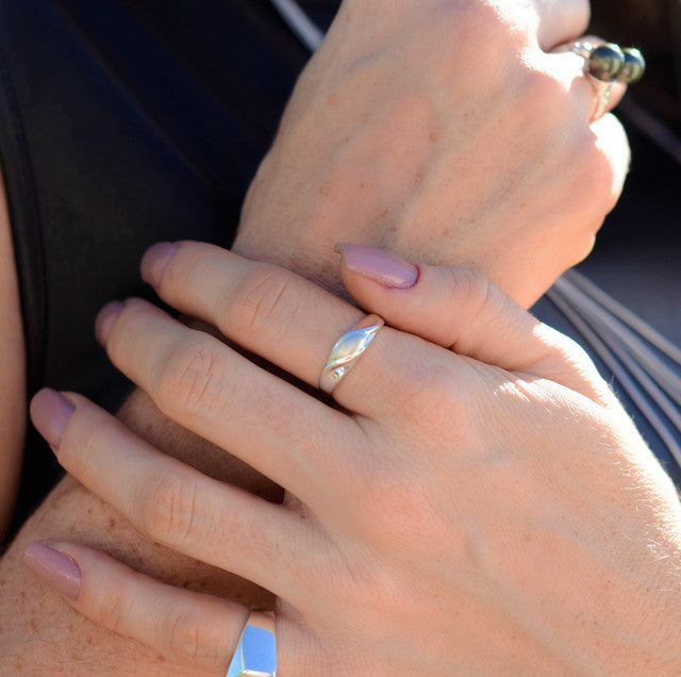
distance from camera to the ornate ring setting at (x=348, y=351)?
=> The depth of the ornate ring setting at (x=348, y=351) is 23.5 centimeters.
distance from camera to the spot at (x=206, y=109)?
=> The depth of the spot at (x=206, y=109) is 29.7 centimeters.
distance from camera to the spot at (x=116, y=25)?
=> The depth of the spot at (x=116, y=25) is 29.1 centimeters.
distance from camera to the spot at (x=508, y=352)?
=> The depth of the spot at (x=508, y=352) is 24.5 centimeters.
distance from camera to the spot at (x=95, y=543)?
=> The depth of the spot at (x=95, y=543) is 24.7 centimeters.
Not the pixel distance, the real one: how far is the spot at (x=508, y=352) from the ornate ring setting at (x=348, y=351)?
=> The distance of the spot at (x=508, y=352) from the ornate ring setting at (x=348, y=351) is about 3.4 centimeters.
